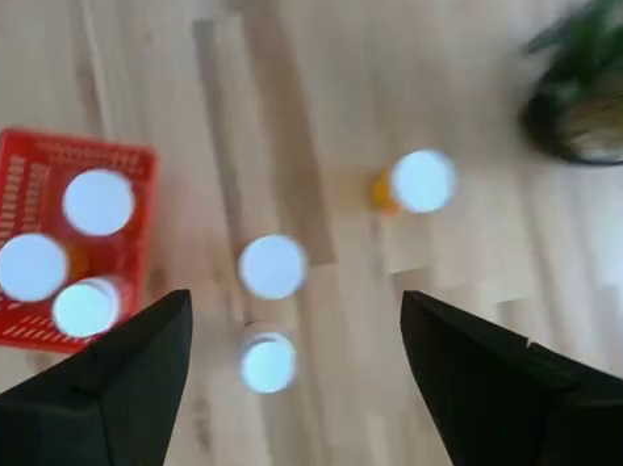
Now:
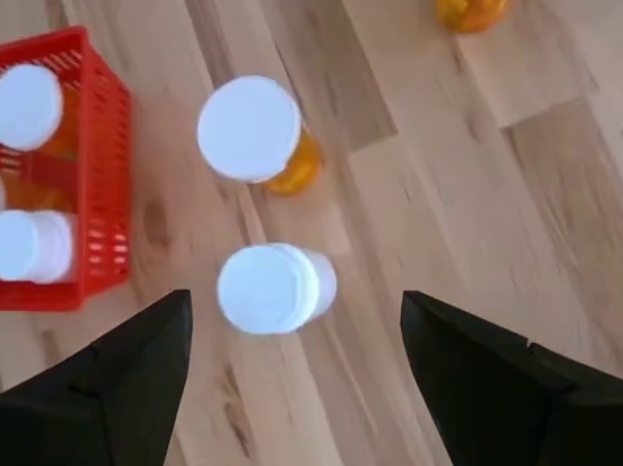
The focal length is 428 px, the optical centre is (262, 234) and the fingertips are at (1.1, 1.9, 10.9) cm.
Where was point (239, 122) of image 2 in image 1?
[271, 264]
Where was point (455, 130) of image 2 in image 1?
[366, 269]
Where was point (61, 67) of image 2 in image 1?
[125, 171]
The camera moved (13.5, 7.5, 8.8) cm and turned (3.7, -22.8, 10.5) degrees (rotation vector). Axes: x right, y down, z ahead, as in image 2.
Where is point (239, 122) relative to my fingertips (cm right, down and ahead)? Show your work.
Match in image 1: (271, 264)
Lens distortion: small
Corrected for the turn = (271, 264) rotated by (-3.7, 22.8, -10.5) degrees = (461, 277)
Disparity in x = 461 - 239 = 222 px
Pixels from centre = 461 - 262 = 199 px
Depth = (focal length * move right - pixels from centre * move ahead) / disparity = (428 * 13.5 - 199 * 8.8) / 222 = (5778 - 1751.2) / 222 = 4026.8 / 222 = 18.1 cm
Right of the camera = (x - centre x) * depth / focal length = (239 - 262) * 18.1 / 428 = -1.0 cm
Down from the camera = (y - centre y) * depth / focal length = (122 - 234) * 18.1 / 428 = -4.7 cm
Offset = (right, down, depth) - fingertips = (-1.0, -4.7, 18.1) - (1.1, 1.9, 10.9) = (-2.1, -6.6, 7.2) cm
Is that point where the fingertips would close? no
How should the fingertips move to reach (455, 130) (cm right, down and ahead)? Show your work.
Match in image 1: (366, 269)
Lens distortion: small
Corrected for the turn = (366, 269) rotated by (-3.7, 22.8, -10.5) degrees = (588, 266)
Disparity in y = 266 - 130 = 136 px
Pixels from centre = 266 - 234 = 32 px
Depth = (focal length * move down - pixels from centre * move ahead) / disparity = (428 * 7.5 - 32 * 8.8) / 136 = (3210 - 281.6) / 136 = 2928.4 / 136 = 21.5 cm
Right of the camera = (x - centre x) * depth / focal length = (455 - 262) * 21.5 / 428 = 9.7 cm
Down from the camera = (y - centre y) * depth / focal length = (130 - 234) * 21.5 / 428 = -5.2 cm
Offset = (right, down, depth) - fingertips = (9.7, -5.2, 21.5) - (1.1, 1.9, 10.9) = (8.6, -7.1, 10.6) cm
Is that point where the fingertips would close? no
